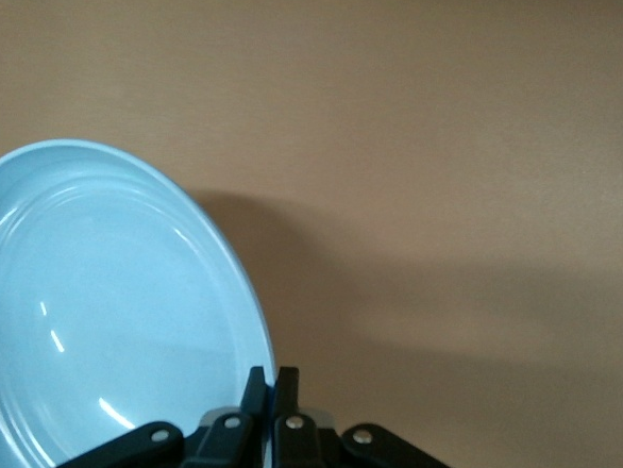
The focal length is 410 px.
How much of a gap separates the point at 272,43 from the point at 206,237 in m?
0.15

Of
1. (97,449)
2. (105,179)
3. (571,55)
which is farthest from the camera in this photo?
(571,55)

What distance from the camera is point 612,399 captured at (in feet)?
0.85

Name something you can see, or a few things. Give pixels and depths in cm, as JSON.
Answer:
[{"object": "blue plate", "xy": [100, 317], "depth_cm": 17.9}]

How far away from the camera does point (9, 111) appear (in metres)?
0.27

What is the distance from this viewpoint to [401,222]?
25.6 centimetres

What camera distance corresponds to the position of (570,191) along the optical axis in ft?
0.82

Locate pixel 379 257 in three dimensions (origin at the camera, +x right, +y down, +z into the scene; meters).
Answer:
(0.042, 0.015, 0.259)

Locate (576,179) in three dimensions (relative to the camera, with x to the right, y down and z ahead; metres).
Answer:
(0.159, -0.033, 0.248)

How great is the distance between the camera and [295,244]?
261 mm

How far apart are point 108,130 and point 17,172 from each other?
0.11 meters

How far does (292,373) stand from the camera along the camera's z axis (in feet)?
0.50

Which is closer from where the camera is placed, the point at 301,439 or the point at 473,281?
the point at 301,439

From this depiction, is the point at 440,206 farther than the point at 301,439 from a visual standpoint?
Yes

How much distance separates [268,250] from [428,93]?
0.450 feet

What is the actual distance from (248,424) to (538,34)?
0.856 ft

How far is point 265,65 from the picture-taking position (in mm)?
255

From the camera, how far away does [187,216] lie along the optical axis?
0.16 meters
